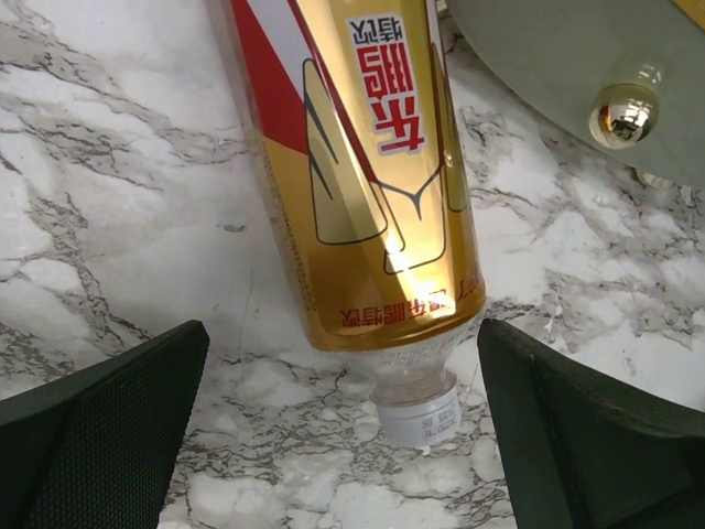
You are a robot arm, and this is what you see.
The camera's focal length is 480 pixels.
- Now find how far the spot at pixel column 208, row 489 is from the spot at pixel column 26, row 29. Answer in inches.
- Around 7 inches.
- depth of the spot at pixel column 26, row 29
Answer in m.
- Around 0.16 metres.
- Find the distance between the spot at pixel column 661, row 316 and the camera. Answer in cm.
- Around 26 centimetres.
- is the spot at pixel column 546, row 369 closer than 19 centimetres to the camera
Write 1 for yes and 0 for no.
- 1
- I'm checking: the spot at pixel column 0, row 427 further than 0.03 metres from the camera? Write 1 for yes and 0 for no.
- 1
